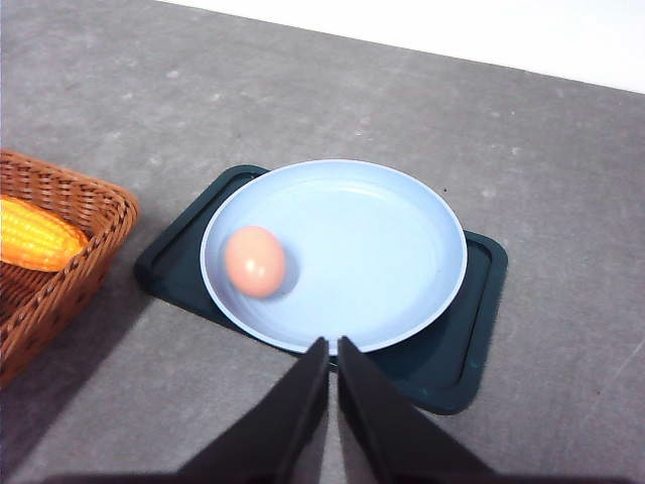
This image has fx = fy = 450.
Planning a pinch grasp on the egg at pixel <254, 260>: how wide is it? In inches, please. About 1.7 in.
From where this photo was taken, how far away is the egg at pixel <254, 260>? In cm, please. About 31.9 cm.
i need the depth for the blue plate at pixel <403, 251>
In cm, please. About 36.8 cm.
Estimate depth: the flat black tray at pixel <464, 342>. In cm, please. About 32.2 cm.
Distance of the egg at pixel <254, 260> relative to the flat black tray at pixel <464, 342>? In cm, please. About 15.8 cm.
